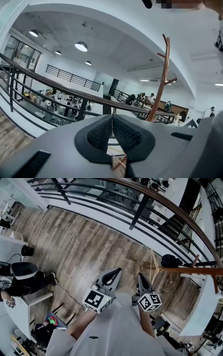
> How far does the post at <161, 90> lie from the point of view of this shot? Roughly is fine. Reply in plain English.
The range from the camera to the post at <161, 90> is 40 centimeters.
> Please compute the straight-line distance between the post at <161, 90> and pixel <68, 107>. Roughly is fine. Reply in plain English.
The estimated distance from pixel <68, 107> to the post at <161, 90> is 105 centimeters.
> How far into the scene is pixel <163, 50>, counting from the camera? Roughly is fine. Reply in plain English.
Looking through the camera, pixel <163, 50> is about 108 centimeters away.
> Work out how far pixel <162, 105> is from the camera's viewpoint. Roughly is fine. Reply in plain English.
Pixel <162, 105> appears at a camera distance of 553 centimeters.
> Checking: how far is pixel <156, 36> from my camera right now? Roughly is fine. Reply in plain English.
In camera coordinates, pixel <156, 36> has a depth of 94 centimeters.
> How far is pixel <126, 43> from where the picture was taken? Roughly is fine. Reply in plain English.
The z-distance from the camera to pixel <126, 43> is 320 centimeters.
> Does the camera see pixel <154, 68> at a greater distance than pixel <68, 107>? Answer yes or no.
Yes
> i need the depth for pixel <138, 31>
Roughly is fine. Reply in plain English.
From the lens, pixel <138, 31> is about 87 centimeters away.
